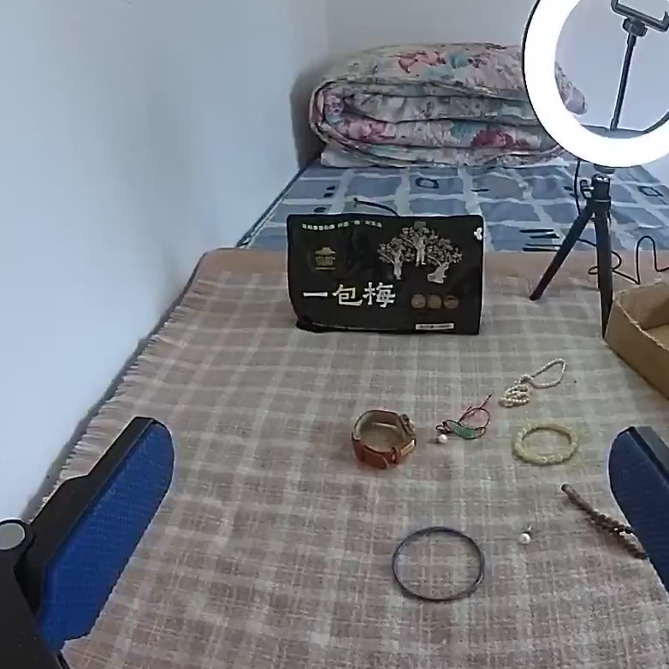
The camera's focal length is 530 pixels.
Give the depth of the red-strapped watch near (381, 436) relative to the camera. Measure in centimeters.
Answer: 49.0
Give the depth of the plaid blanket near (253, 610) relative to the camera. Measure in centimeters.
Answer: 32.5
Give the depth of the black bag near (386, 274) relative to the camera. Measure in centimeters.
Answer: 64.3
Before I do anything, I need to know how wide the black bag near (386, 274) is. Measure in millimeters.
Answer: 146
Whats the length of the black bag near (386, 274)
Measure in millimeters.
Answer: 237
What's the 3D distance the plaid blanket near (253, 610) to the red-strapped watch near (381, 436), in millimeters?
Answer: 212
